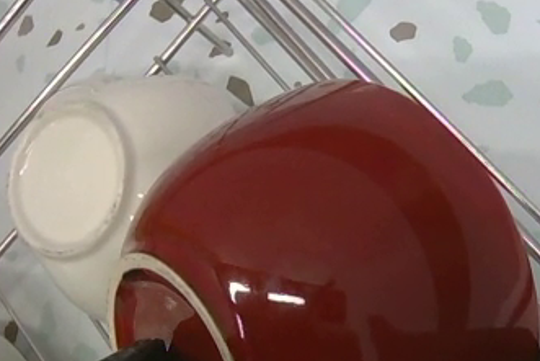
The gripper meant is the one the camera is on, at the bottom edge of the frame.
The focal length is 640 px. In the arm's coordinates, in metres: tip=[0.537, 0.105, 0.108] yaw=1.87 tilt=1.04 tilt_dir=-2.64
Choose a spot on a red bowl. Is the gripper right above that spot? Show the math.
Red bowl: at (323, 263)
Going straight down, the gripper lands at: (351, 355)
Offset right in the image ≈ 0.004 m
Offset up in the image ≈ 0.017 m
Image right, in the arm's axes = (cos(yaw), sin(yaw)) = (cos(1.87), sin(1.87)) = (-0.295, 0.956)
Image up, in the arm's axes = (-sin(yaw), cos(yaw)) = (-0.956, -0.295)
Move = offset right × image right + offset up × image up = 0.004 × (-0.295, 0.956) + 0.017 × (-0.956, -0.295) = (-0.017, -0.001) m
Target = tip + move = (0.537, 0.105) + (-0.017, -0.001) = (0.520, 0.104) m
Length of the move = √((-0.017)² + (-0.001)²) = 0.017 m
Lined up (within 0.02 m)? 0.017 < 0.02, so yes
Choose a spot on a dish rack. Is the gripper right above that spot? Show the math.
Dish rack: at (309, 43)
Going straight down, the gripper lands at: (351, 355)
Offset right in the image ≈ -0.048 m
Offset up in the image ≈ 0.127 m
Image right, in the arm's axes = (cos(yaw), sin(yaw)) = (cos(1.87), sin(1.87)) = (-0.295, 0.956)
Image up, in the arm's axes = (-sin(yaw), cos(yaw)) = (-0.956, -0.295)
Move = offset right × image right + offset up × image up = -0.048 × (-0.295, 0.956) + 0.127 × (-0.956, -0.295) = (-0.107, -0.083) m
Target = tip + move = (0.537, 0.105) + (-0.107, -0.083) = (0.430, 0.022) m
Length of the move = √((-0.107)² + (-0.083)²) = 0.135 m
Lined up (within 0.02 m)? 0.135 ≥ 0.02, so no
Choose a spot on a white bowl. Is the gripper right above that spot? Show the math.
White bowl: at (100, 144)
Going straight down, the gripper lands at: (351, 355)
Offset right in the image ≈ -0.094 m
Offset up in the image ≈ 0.069 m
Image right, in the arm's axes = (cos(yaw), sin(yaw)) = (cos(1.87), sin(1.87)) = (-0.295, 0.956)
Image up, in the arm's axes = (-sin(yaw), cos(yaw)) = (-0.956, -0.295)
Move = offset right × image right + offset up × image up = -0.094 × (-0.295, 0.956) + 0.069 × (-0.956, -0.295) = (-0.038, -0.110) m
Target = tip + move = (0.537, 0.105) + (-0.038, -0.110) = (0.499, -0.005) m
Length of the move = √((-0.038)² + (-0.110)²) = 0.116 m
Lined up (within 0.02 m)? 0.116 ≥ 0.02, so no
